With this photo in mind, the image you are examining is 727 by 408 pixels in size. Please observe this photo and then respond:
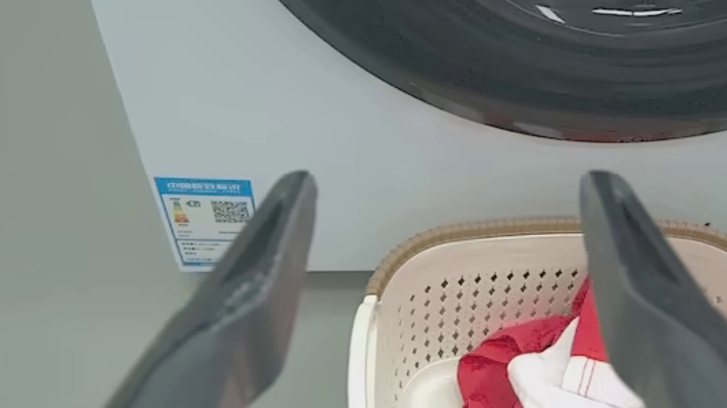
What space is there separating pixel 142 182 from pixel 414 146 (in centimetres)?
34.1

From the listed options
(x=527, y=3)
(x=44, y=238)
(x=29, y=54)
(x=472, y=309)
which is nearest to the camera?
(x=527, y=3)

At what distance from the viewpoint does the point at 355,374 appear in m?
0.397

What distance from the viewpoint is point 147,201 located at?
68.5 cm

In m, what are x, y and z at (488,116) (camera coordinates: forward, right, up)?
(0.414, 0.079, 0.055)

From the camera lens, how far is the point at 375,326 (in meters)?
0.436

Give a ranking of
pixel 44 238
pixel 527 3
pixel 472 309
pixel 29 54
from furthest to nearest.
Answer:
pixel 29 54 > pixel 44 238 > pixel 472 309 > pixel 527 3

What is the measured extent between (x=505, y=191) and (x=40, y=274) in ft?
1.360

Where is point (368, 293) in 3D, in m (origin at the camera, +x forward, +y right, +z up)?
(0.441, 0.005, -0.058)

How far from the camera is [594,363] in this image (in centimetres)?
44.5

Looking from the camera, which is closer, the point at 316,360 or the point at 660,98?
the point at 660,98

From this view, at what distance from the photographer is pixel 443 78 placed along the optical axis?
0.401 metres

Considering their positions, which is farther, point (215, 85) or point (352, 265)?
point (352, 265)

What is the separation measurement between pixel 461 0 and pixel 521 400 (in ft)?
0.887

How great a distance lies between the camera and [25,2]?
2.999ft

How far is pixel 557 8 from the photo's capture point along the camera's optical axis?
38.0cm

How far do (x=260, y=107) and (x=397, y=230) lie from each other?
15.4 cm

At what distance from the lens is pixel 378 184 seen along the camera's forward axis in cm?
50.8

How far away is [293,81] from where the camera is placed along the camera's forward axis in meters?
0.444

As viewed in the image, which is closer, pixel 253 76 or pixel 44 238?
pixel 253 76

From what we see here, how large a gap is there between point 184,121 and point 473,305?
0.819 ft

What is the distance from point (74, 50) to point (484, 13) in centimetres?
62.9

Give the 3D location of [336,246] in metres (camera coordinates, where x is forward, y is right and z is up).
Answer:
(0.562, -0.021, -0.035)
